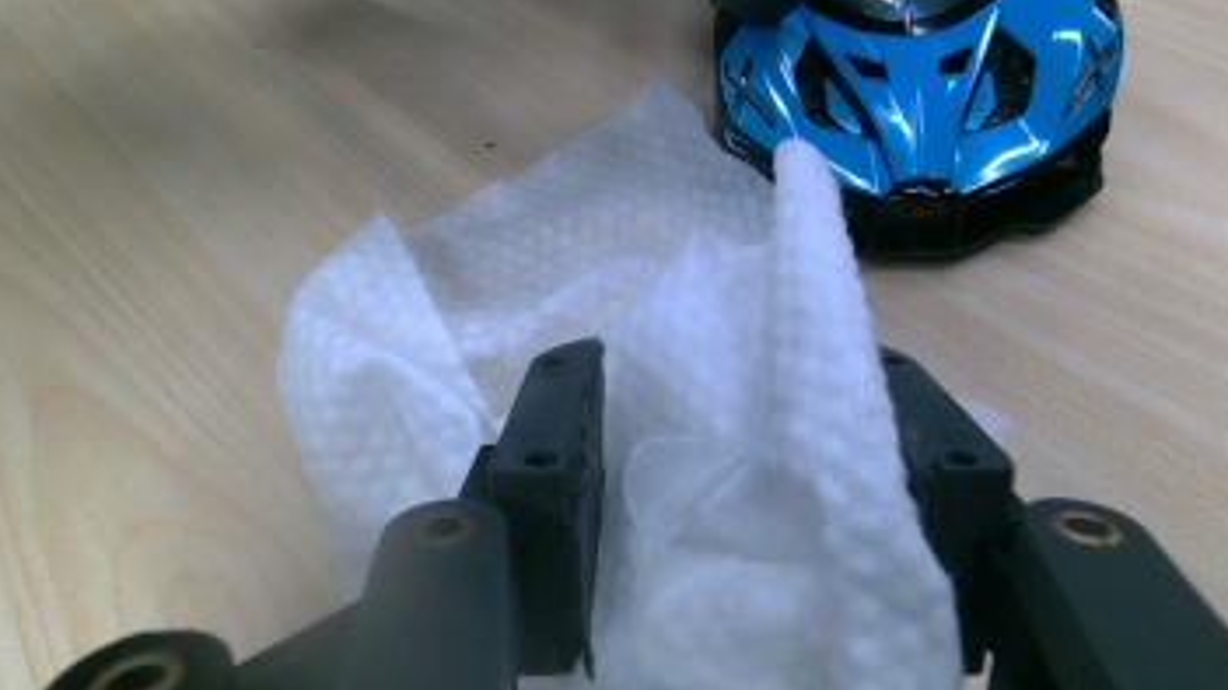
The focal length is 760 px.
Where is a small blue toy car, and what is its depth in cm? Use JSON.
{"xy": [935, 68], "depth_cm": 12.4}
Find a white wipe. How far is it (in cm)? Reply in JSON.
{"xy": [778, 646], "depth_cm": 7.3}
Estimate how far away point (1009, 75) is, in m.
0.12
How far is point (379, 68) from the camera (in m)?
0.17
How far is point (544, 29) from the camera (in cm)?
17.5
